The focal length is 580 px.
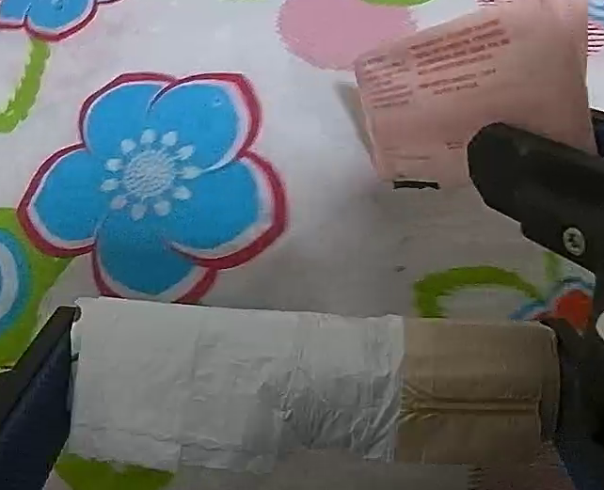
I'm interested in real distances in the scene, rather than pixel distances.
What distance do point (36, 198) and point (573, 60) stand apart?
6.32 inches

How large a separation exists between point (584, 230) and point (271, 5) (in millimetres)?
173

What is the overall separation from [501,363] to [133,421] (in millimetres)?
63

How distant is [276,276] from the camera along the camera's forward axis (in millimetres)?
162

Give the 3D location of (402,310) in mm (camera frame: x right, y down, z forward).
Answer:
(27, 18, 156)

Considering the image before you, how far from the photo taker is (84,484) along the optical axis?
134 millimetres

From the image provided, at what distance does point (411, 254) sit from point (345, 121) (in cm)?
5.2

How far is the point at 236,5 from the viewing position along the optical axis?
0.721ft

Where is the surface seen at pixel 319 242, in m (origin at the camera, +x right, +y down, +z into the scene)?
(0.005, -0.001, 0.167)

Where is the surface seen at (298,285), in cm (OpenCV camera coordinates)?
(-0.1, 1.1, 16.1)

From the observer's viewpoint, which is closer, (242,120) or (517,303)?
(517,303)

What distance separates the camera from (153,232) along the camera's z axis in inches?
6.67

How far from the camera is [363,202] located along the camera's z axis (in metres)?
0.173

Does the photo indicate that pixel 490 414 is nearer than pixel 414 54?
Yes

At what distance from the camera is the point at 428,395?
9.5 centimetres

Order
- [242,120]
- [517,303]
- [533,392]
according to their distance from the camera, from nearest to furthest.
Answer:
[533,392] < [517,303] < [242,120]

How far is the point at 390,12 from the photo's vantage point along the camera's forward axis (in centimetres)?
21.5

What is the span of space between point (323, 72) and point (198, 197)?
0.214 feet

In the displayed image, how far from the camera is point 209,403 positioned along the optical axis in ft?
0.307

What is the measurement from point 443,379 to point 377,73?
0.305 ft

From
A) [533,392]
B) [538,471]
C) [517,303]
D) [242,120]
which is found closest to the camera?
[533,392]

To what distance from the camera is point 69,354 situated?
0.320 ft

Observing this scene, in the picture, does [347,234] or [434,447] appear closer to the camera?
[434,447]
